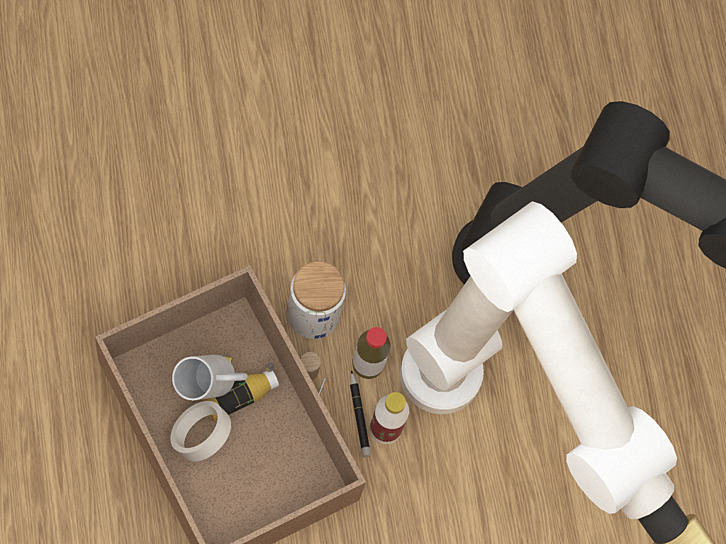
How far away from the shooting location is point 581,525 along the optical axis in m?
2.977

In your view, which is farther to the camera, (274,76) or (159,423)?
(274,76)

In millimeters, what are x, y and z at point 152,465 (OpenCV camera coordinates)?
(-319, 294, 2925)

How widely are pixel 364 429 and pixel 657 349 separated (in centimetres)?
49.5

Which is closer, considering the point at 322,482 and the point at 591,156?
the point at 591,156

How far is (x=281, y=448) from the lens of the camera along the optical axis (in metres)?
2.974

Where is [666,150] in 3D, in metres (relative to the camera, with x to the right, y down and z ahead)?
(0.406, -0.163, 2.581)

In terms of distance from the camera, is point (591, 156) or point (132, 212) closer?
point (591, 156)

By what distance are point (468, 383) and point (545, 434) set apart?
0.483ft

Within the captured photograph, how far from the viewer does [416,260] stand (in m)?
3.102

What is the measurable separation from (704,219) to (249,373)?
2.615 feet

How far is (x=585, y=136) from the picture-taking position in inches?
126.13

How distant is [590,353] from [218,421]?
0.669 meters

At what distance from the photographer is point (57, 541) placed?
2.898 m

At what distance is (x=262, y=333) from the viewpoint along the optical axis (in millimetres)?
3034

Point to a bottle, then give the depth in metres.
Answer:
(245, 392), 2.956 metres

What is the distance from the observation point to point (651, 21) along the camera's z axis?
3.288 m

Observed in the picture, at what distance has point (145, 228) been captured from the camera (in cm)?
308.0
